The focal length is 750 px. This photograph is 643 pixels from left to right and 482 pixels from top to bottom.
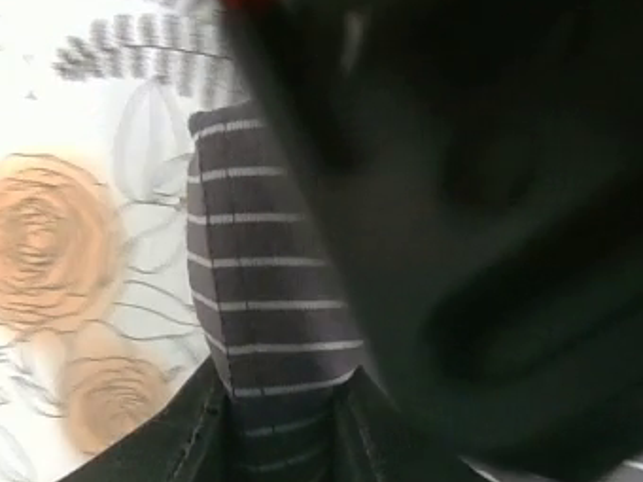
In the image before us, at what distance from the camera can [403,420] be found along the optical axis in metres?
0.105

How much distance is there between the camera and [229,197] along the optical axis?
0.116 meters

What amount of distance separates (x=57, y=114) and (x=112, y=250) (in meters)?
0.031

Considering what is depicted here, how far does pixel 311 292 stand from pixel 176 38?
2.63 inches

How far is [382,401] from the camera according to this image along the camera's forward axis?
11.3 centimetres

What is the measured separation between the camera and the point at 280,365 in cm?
11.7

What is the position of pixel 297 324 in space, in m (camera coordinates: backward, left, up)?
(-0.117, 0.004, -0.013)

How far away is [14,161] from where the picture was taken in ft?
0.519

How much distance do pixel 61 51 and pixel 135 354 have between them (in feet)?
0.217

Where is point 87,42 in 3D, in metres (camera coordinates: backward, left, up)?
(-0.154, 0.049, 0.041)

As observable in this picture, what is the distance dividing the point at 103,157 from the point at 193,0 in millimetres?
37

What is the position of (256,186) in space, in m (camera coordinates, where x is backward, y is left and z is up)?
(-0.117, 0.010, 0.008)

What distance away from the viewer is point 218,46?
15.2 cm

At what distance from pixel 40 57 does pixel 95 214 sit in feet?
0.114

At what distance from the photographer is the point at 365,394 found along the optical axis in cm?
11.6

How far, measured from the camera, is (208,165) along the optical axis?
0.118 meters

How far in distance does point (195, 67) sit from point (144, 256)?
4.1 centimetres

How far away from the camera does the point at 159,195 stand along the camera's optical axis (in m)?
0.156
